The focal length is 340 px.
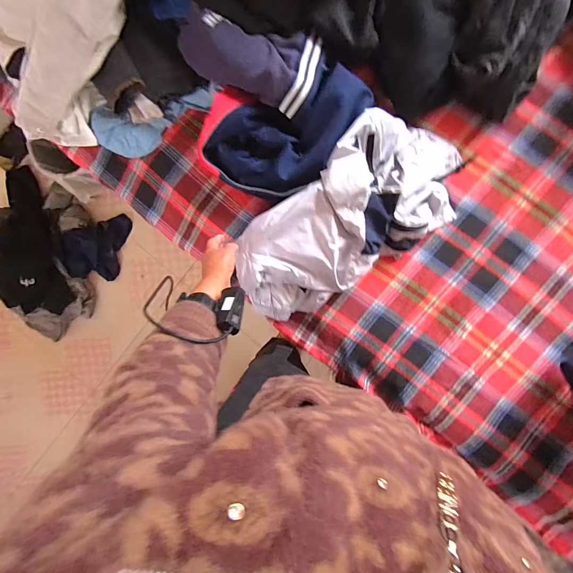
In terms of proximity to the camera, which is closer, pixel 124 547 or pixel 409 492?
pixel 124 547

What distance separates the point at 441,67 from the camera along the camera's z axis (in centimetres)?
62.7

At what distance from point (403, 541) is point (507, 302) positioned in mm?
627

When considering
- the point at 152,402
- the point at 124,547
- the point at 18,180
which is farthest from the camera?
the point at 18,180

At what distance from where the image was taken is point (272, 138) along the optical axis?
2.141 ft

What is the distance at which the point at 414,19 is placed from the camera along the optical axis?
602 millimetres

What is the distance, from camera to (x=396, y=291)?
713 mm

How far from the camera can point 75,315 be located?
4.060 feet

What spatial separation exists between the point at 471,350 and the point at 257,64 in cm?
68.0

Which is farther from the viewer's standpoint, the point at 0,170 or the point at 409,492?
the point at 0,170

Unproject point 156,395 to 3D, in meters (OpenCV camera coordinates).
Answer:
(-0.114, 0.095, 0.300)

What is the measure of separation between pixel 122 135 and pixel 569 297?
3.160ft

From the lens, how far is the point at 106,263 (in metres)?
1.244

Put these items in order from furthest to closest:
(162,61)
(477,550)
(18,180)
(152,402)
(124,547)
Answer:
(18,180) > (162,61) > (152,402) > (477,550) > (124,547)

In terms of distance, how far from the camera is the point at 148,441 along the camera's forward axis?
0.223 m

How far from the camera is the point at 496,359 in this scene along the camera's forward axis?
0.704m

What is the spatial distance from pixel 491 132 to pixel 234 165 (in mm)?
505

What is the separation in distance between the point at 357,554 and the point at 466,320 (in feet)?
2.023

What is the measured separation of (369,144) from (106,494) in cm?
65.8

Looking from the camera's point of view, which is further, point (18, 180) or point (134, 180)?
point (18, 180)

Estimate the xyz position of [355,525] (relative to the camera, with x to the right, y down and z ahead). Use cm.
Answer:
(4.0, 13.9, 20.0)

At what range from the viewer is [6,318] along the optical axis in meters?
1.334

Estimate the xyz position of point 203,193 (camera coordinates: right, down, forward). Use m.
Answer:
(-0.173, -0.193, 0.716)
